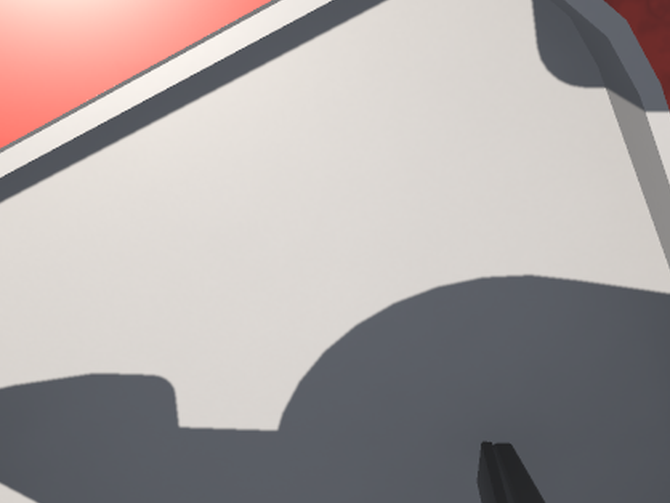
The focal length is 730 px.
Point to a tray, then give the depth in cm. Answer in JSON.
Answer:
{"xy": [321, 342], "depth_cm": 11.1}

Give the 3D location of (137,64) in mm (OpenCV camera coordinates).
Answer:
(-26, -25, 98)

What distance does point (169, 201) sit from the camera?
4.05 inches

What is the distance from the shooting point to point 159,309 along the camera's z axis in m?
0.110

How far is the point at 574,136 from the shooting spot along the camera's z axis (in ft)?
0.313

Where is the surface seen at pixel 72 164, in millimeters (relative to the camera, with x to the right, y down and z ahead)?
(-36, -12, 101)

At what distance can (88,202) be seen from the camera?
0.104 m

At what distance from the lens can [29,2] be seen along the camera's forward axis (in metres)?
0.096

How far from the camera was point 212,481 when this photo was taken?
0.124m

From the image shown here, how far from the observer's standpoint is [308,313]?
10.9 cm

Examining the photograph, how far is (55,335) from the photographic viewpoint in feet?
0.372
